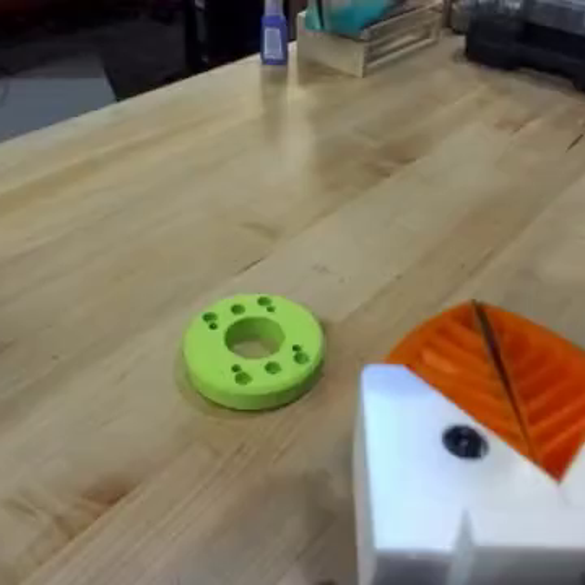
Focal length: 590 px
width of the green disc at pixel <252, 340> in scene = 9cm
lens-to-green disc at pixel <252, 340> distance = 40cm
